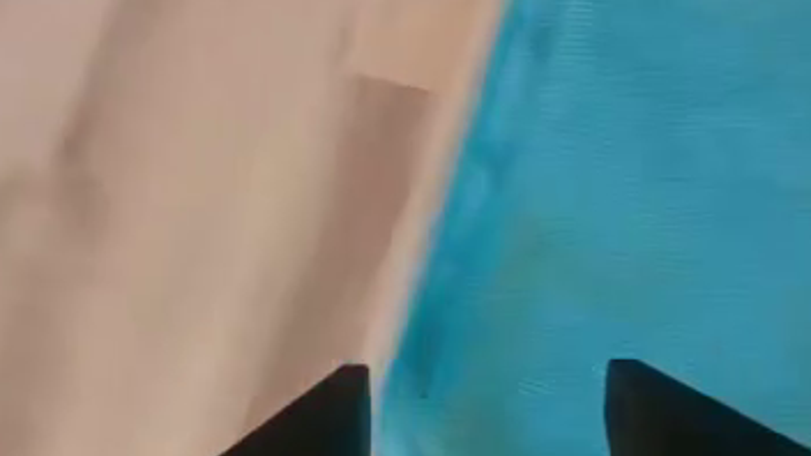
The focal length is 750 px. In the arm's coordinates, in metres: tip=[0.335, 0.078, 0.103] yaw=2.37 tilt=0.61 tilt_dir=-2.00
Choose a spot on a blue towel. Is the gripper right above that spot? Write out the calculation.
Blue towel: at (800, 192)
Where the gripper would land: (538, 416)
Offset right in the image ≈ 0.074 m
Offset up in the image ≈ 0.060 m
Image right, in the arm's axes = (cos(yaw), sin(yaw)) = (cos(2.37), sin(2.37)) = (-0.717, 0.697)
Image up, in the arm's axes = (-sin(yaw), cos(yaw)) = (-0.697, -0.717)
Move = offset right × image right + offset up × image up = 0.074 × (-0.717, 0.697) + 0.060 × (-0.697, -0.717) = (-0.095, 0.009) m
Target = tip + move = (0.335, 0.078) + (-0.095, 0.009) = (0.240, 0.087) m
Length of the move = √((-0.095)² + 0.009²) = 0.095 m
Lined up (within 0.02 m)? 0.095 ≥ 0.02, so no
